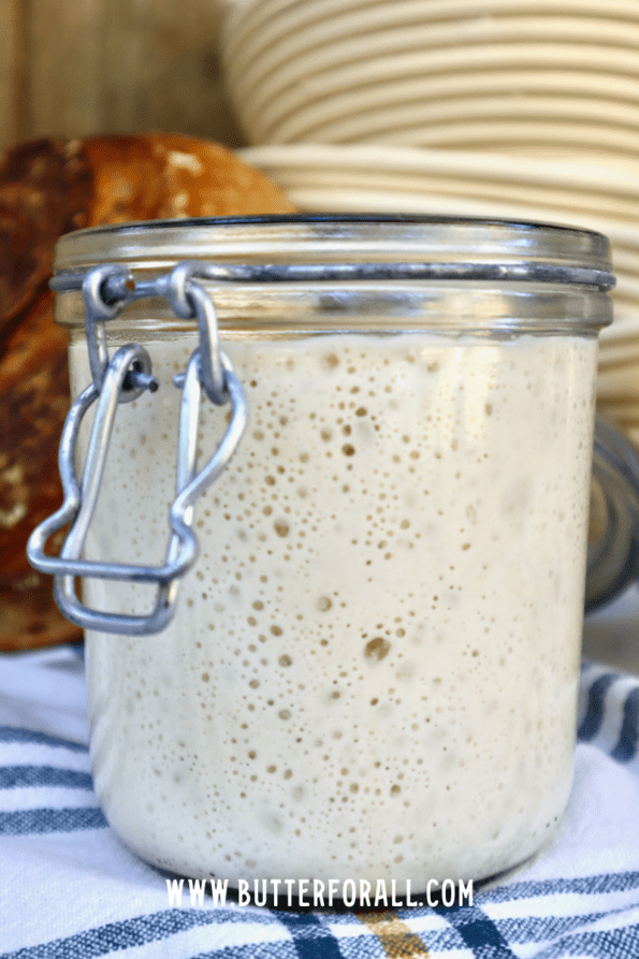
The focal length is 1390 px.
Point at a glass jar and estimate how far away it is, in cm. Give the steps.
Location: (351, 545)
Opposite edges: (314, 877), (389, 217)
Size in pixels = √((389 − 314)² + (877 − 217)²) = 664 px
Actual size ≈ 13.0 cm
Distance = focal length × actual size / size in pixels = 1390 × 13.0 / 664 = 27.2 cm
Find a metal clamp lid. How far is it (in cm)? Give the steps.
Location: (107, 398)
Opposite edges: (101, 630), (182, 263)
Size in pixels = √((182 − 101)² + (630 − 263)²) = 376 px
Actual size ≈ 6.6 cm
Distance = focal length × actual size / size in pixels = 1390 × 6.6 / 376 = 24.4 cm
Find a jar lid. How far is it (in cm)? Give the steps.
Location: (350, 249)
Opposite edges: (58, 241), (608, 253)
Size in pixels = √((608 − 58)² + (253 − 241)²) = 550 px
Actual size ≈ 10.4 cm
Distance = focal length × actual size / size in pixels = 1390 × 10.4 / 550 = 26.3 cm
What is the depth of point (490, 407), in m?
0.27
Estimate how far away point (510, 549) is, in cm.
27.7
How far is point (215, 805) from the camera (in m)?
0.28
